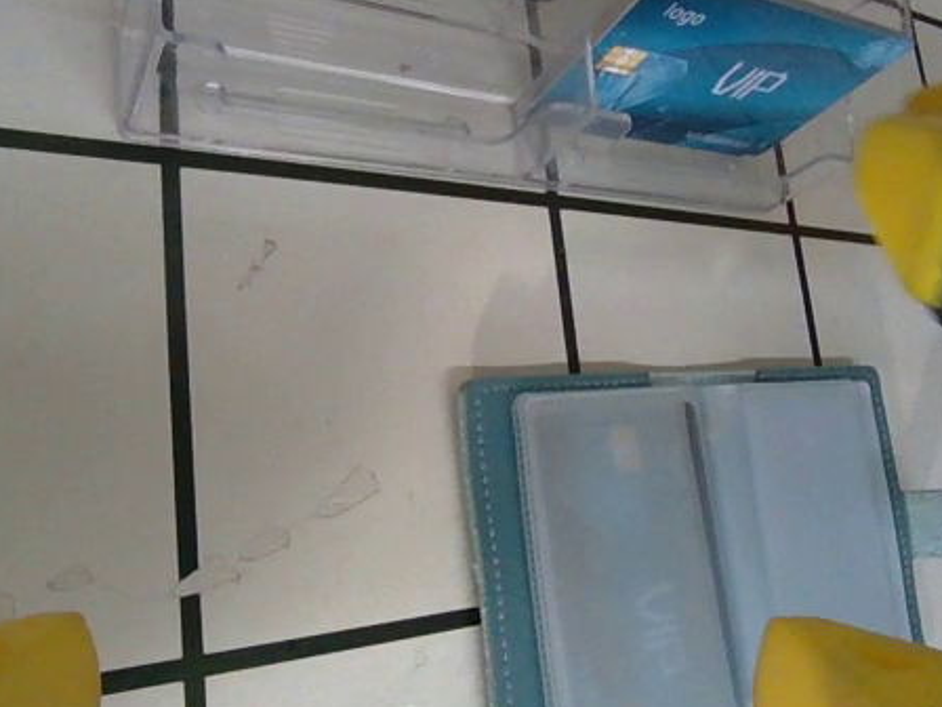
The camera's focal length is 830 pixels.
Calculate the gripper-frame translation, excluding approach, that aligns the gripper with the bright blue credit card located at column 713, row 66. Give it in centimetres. 7.3 centimeters right, 4.5 centimeters up.
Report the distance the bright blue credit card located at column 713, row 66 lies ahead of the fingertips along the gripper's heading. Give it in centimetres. Roughly 14.9 centimeters.
